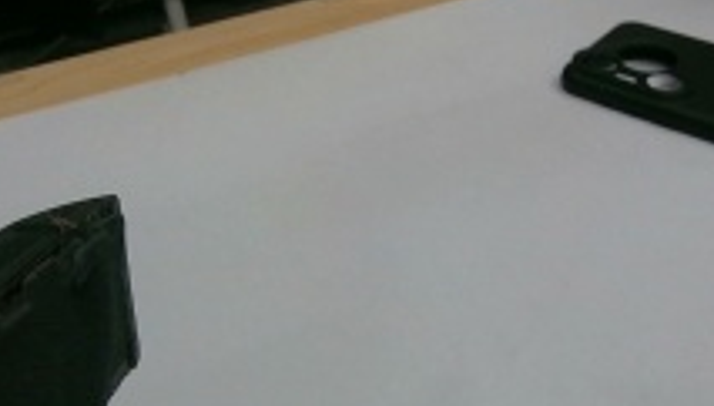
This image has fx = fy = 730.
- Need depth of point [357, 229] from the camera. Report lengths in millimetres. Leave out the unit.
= 292
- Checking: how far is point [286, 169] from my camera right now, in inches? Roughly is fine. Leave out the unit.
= 13
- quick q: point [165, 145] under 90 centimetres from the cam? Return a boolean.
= true
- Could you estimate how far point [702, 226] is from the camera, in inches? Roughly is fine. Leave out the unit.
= 11
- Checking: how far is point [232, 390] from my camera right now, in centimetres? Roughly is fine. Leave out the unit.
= 24
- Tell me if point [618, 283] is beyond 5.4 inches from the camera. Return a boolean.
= true
